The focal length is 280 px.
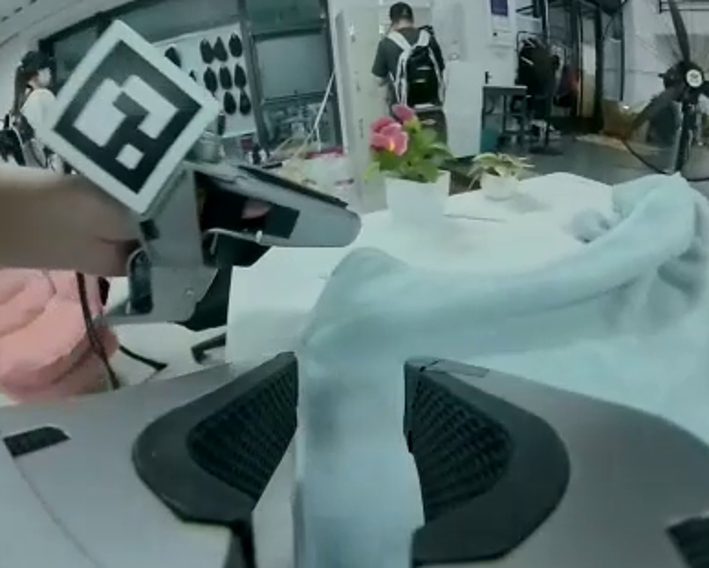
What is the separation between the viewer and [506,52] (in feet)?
7.887

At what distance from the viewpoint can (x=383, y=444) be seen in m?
0.150

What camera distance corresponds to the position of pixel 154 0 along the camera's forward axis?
158.4cm

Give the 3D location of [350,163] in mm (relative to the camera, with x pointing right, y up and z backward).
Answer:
(-35, 1155, -2506)

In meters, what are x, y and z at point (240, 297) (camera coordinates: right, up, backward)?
(-0.112, -0.016, -0.266)

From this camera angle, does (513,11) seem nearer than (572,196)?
No

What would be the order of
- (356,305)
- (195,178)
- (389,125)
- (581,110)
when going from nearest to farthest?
1. (195,178)
2. (356,305)
3. (389,125)
4. (581,110)

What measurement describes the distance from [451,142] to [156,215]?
9.808 feet

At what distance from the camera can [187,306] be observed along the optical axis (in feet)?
0.551

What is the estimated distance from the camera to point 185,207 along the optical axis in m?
0.117

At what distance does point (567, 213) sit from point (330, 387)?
417 mm

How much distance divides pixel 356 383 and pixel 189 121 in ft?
0.580

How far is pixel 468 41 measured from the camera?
2.254m

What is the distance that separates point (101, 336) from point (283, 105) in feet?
9.222

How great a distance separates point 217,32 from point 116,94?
3.451 metres

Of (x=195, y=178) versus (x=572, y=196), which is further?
(x=572, y=196)

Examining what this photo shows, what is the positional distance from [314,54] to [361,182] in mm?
1589

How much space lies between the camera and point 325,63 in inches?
95.35

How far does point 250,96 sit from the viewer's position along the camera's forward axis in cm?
245.6

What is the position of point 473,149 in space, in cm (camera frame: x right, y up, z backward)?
(130.8, 140.7, -261.2)

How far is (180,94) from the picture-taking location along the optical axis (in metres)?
0.089

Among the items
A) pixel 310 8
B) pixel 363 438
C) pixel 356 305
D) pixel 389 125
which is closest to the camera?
pixel 363 438

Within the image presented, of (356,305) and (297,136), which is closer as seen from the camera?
(356,305)
